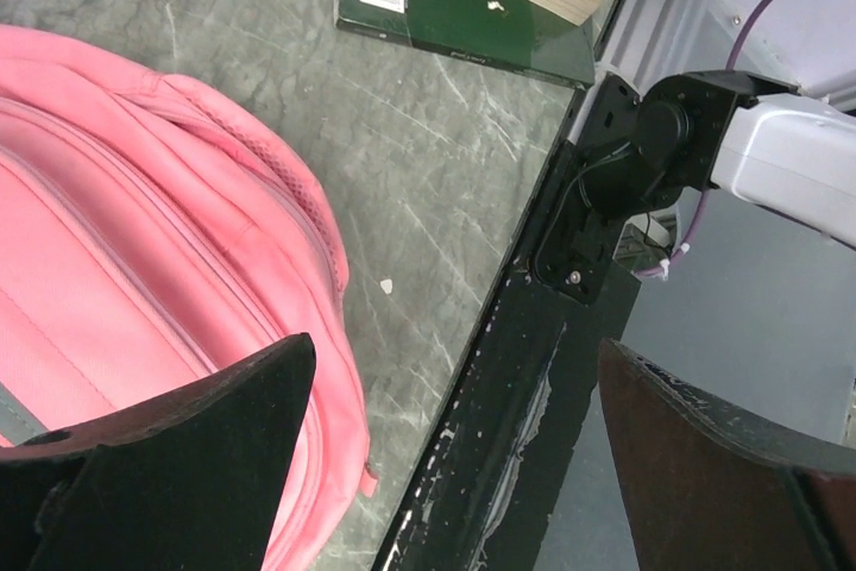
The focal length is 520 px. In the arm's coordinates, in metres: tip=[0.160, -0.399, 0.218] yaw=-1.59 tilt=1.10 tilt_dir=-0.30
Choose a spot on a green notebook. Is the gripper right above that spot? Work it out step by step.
Green notebook: at (503, 35)
Where the gripper would land: (346, 351)
Gap right in the picture ≈ 0.122 m
Gap up in the picture ≈ 0.243 m
Picture right, in the arm's axes = (cos(yaw), sin(yaw)) = (cos(-1.59), sin(-1.59)) = (-0.019, -1.000)
Picture up, in the arm's axes = (-sin(yaw), cos(yaw)) = (1.000, -0.019)
Move = gap right × picture right + gap up × picture up = 0.122 × (-0.019, -1.000) + 0.243 × (1.000, -0.019) = (0.241, -0.127) m
Target = tip + move = (0.160, -0.399) + (0.241, -0.127) = (0.401, -0.526) m
Length of the move = √(0.241² + (-0.127)²) = 0.272 m
Lined up (within 0.02 m)? 0.272 ≥ 0.02, so no
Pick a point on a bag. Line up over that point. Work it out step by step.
Bag: at (159, 261)
Where the gripper would land: (346, 351)
Gap right in the picture ≈ -0.084 m
Gap up in the picture ≈ 0.039 m
Picture right, in the arm's axes = (cos(yaw), sin(yaw)) = (cos(-1.59), sin(-1.59)) = (-0.019, -1.000)
Picture up, in the arm's axes = (-sin(yaw), cos(yaw)) = (1.000, -0.019)
Move = gap right × picture right + gap up × picture up = -0.084 × (-0.019, -1.000) + 0.039 × (1.000, -0.019) = (0.041, 0.083) m
Target = tip + move = (0.160, -0.399) + (0.041, 0.083) = (0.201, -0.316) m
Length of the move = √(0.041² + 0.083²) = 0.093 m
Lined up before the move (within 0.02 m)? 0.093 ≥ 0.02, so no
